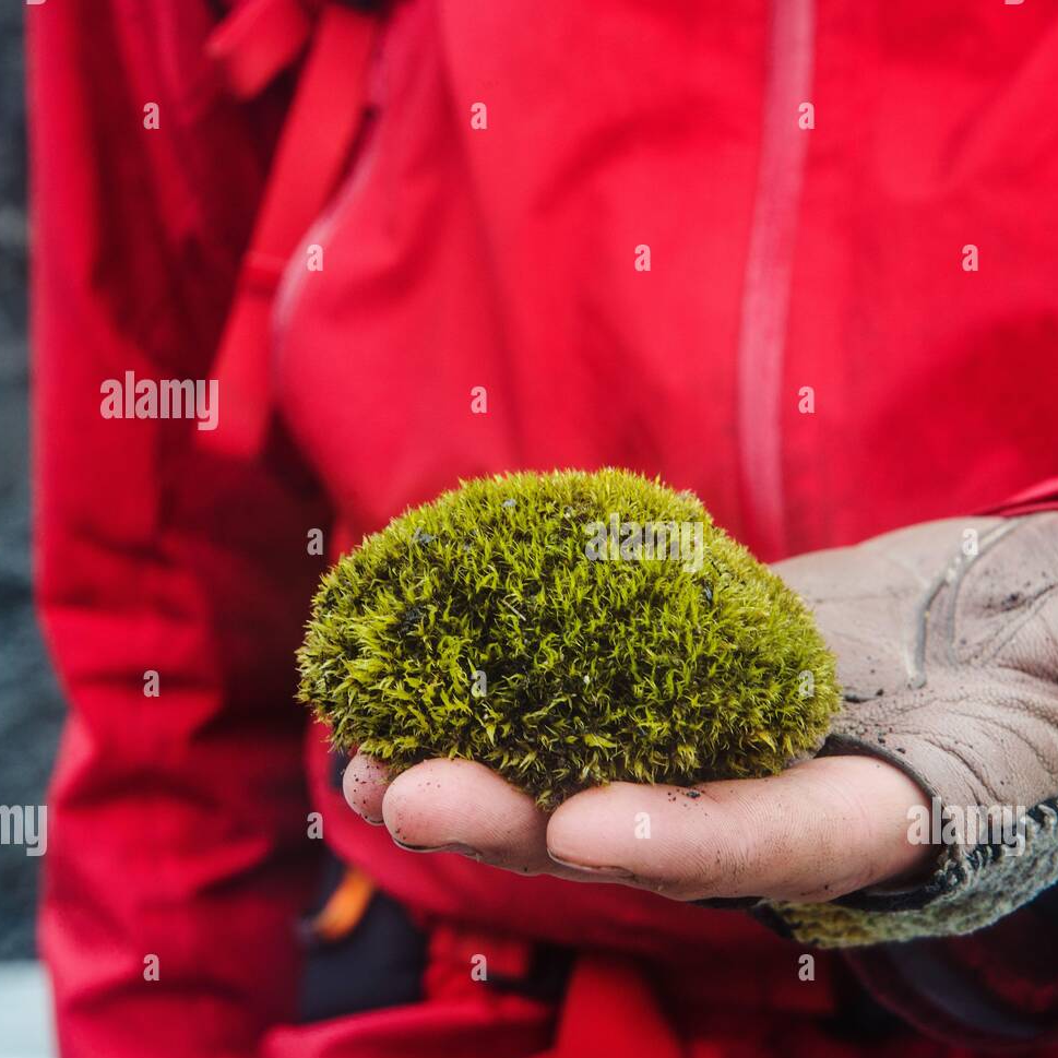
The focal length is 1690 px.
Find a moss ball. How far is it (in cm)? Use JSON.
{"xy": [567, 640], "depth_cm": 25.2}
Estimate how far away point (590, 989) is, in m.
0.369
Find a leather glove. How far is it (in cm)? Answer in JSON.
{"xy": [1009, 701], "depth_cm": 27.1}
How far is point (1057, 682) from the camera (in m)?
0.275
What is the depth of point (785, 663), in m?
0.261
